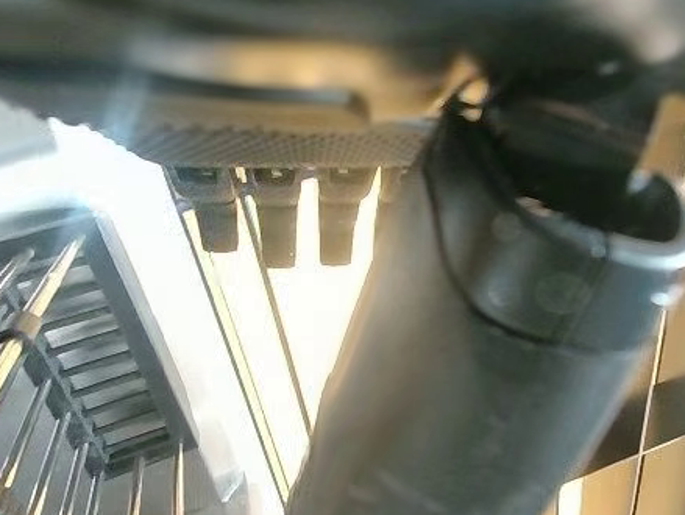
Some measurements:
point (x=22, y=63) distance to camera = 0.052 meters
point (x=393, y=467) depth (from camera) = 0.060 meters
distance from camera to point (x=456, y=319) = 0.054 meters
